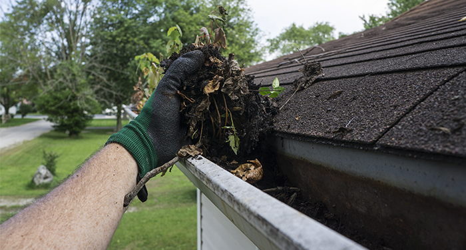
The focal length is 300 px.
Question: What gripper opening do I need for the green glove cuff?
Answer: 0.070 m.

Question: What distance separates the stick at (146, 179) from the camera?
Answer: 0.370 m.

